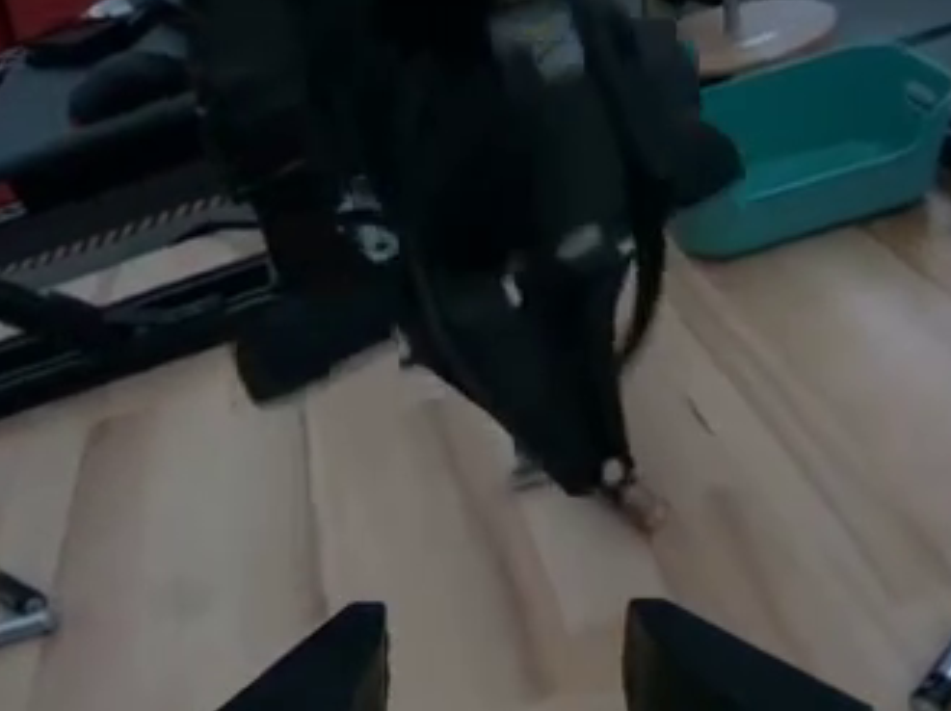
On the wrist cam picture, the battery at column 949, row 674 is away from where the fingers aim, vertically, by 0.107 meters down.
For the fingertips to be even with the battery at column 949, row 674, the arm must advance 0.158 meters.
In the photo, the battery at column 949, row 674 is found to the right of the gripper.
